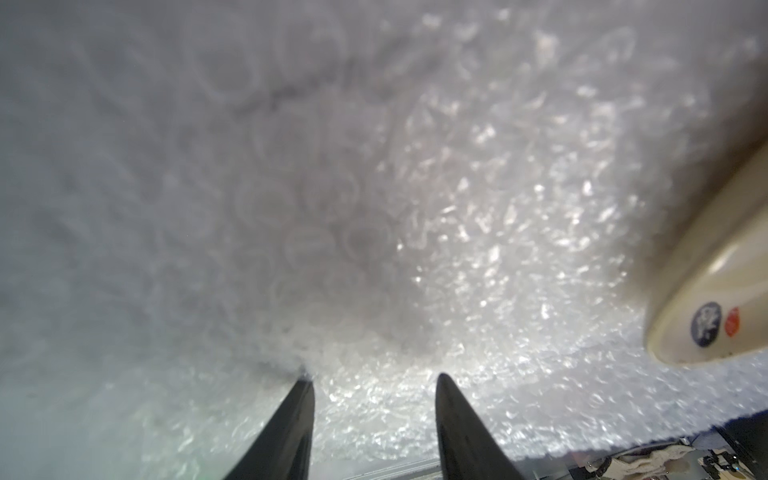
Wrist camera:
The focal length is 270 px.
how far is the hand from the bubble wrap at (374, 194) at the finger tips 7.3cm, roughly.
